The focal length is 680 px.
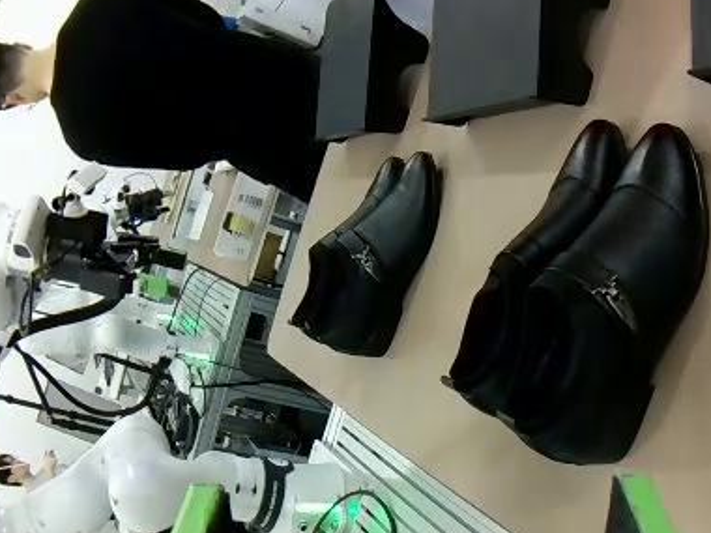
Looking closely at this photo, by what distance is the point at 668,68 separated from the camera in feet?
1.783

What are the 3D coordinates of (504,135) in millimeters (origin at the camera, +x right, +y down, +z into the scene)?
(169, -151, 754)

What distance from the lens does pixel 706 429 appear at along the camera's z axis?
414mm

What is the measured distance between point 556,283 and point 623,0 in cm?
35.7

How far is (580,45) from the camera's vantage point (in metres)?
0.664

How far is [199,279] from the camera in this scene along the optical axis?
8.852ft

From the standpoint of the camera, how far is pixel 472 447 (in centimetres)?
64.0

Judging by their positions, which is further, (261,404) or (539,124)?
(261,404)

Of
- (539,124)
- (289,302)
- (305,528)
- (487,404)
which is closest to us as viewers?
(487,404)

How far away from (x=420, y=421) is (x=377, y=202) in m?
0.301

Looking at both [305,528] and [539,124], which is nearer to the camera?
[539,124]

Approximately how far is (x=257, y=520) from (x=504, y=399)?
695 mm

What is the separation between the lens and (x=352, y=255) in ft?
2.715

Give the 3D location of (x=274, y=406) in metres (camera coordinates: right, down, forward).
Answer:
(-0.321, 0.543, 2.592)

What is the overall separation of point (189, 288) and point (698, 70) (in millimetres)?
2541

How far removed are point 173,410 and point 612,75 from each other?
2.149m

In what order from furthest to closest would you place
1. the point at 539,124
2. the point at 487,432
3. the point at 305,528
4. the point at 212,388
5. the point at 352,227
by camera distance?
the point at 212,388 > the point at 305,528 > the point at 352,227 > the point at 539,124 > the point at 487,432

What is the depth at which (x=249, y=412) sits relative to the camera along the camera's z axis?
2572 millimetres

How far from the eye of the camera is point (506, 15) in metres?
0.654

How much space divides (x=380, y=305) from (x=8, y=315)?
492mm

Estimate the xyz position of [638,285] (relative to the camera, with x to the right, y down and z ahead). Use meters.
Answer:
(0.196, 0.011, 0.443)

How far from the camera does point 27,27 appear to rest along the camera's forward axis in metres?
4.181
